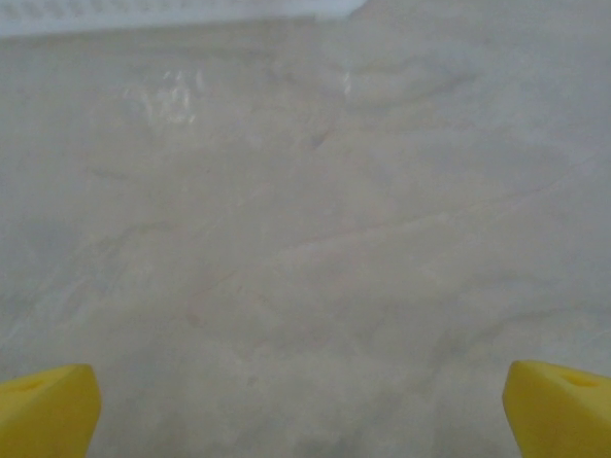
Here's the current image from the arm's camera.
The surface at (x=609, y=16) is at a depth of 210 millimetres.
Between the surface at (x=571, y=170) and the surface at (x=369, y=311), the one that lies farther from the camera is the surface at (x=571, y=170).
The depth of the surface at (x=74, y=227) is 149 millimetres.
